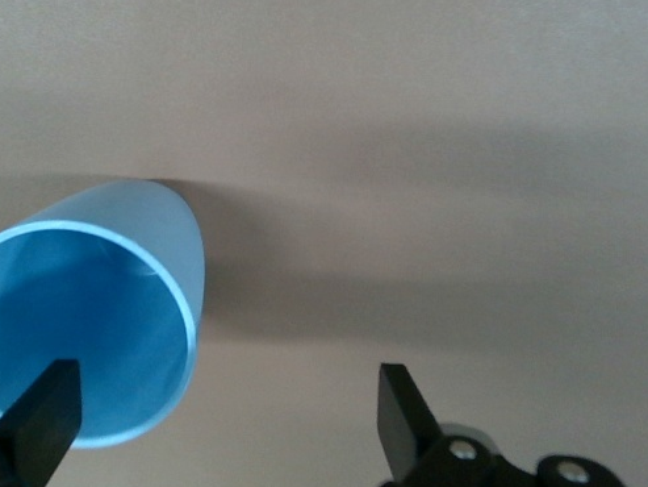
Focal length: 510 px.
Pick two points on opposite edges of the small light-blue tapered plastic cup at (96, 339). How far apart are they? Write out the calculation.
Physical size ≈ 7.9 cm
Opposite edges: (34, 214), (143, 432)
Size in pixels = √((143 − 34)² + (432 − 214)²) = 244 px
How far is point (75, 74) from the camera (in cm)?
23.7
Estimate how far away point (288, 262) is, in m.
0.26
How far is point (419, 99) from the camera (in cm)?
23.6
